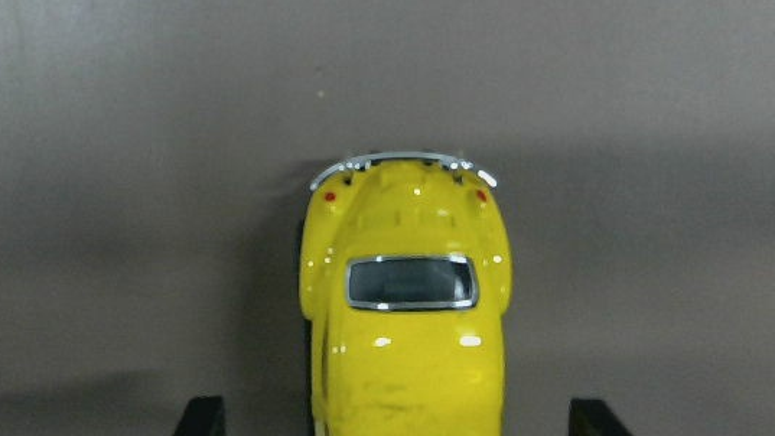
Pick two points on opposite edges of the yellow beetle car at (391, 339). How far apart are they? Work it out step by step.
Actual size: about 3.8 cm
Edges: (309, 339), (501, 339)
Size in the image = 501 - 309 = 192 px
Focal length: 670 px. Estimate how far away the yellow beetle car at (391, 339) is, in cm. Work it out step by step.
Distance from the camera = focal length * actual size / size in the image = 670 * 3.8 / 192 = 13.3 cm
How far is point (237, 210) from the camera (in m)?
0.167
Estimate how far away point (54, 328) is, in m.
0.173
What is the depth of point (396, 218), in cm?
13.3
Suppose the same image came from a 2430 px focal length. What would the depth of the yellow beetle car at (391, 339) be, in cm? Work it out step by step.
Distance from the camera = focal length * actual size / size in the image = 2430 * 3.8 / 192 = 48.1 cm
